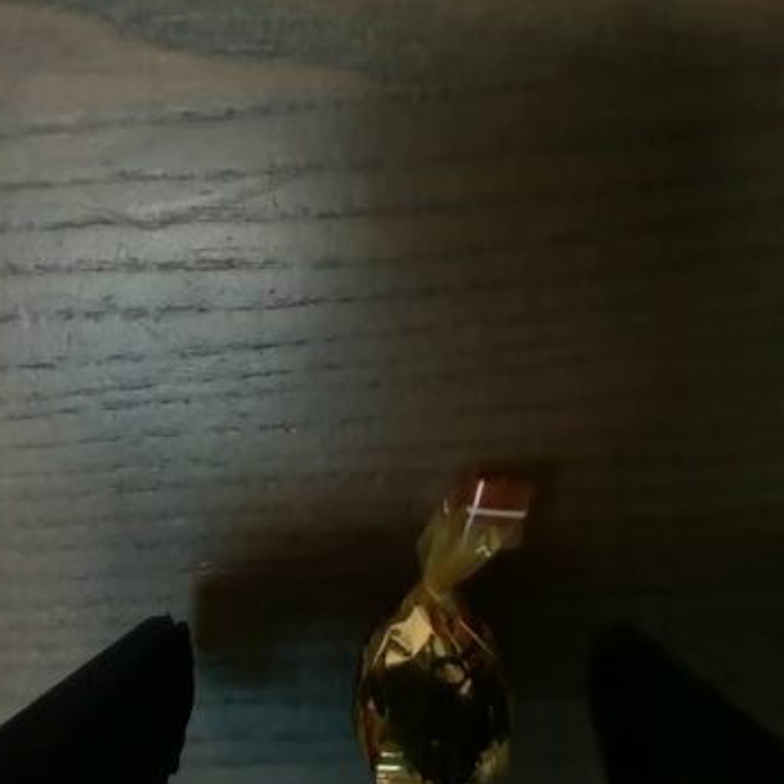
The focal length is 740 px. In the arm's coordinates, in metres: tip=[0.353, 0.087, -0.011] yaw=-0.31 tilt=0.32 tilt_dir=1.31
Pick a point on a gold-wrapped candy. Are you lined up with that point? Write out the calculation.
Gold-wrapped candy: pixel (431, 664)
Spot straight below the gripper: (401, 624)
Error right in the picture ≈ 0.003 m
Error up in the picture ≈ -0.001 m
Picture right, in the arm's axes = (cos(yaw), sin(yaw)) = (cos(-0.31), sin(-0.31)) = (0.952, -0.305)
Picture up, in the arm's axes = (-sin(yaw), cos(yaw)) = (0.305, 0.952)
Move = error right * picture right + error up * picture up = 0.003 * (0.952, -0.305) + (-0.001) * (0.305, 0.952) = (0.003, -0.002) m
Goal = tip + move = (0.353, 0.087) + (0.003, -0.002) = (0.356, 0.085) m
Distance to move = sqrt(0.003^2 + (-0.002)^2) = 0.004 m
Lined up (within 0.02 m)? 0.004 < 0.02, so yes
